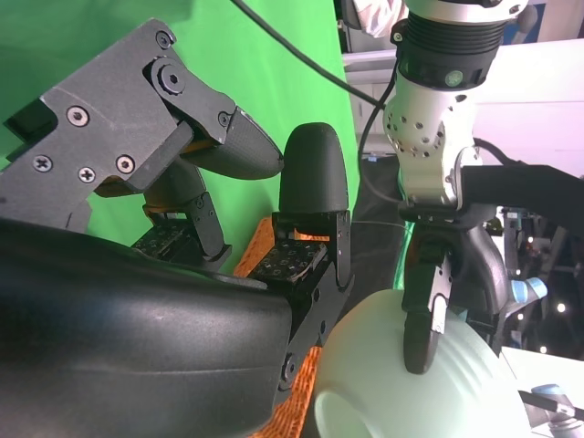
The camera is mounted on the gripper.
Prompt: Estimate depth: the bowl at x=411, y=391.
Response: 25.9 cm

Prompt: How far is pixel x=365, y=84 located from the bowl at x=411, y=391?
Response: 194.7 cm

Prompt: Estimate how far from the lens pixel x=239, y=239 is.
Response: 43.5 cm

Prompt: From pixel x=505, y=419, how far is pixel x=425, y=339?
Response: 7.5 cm

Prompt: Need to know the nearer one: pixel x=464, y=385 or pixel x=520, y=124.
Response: pixel x=464, y=385

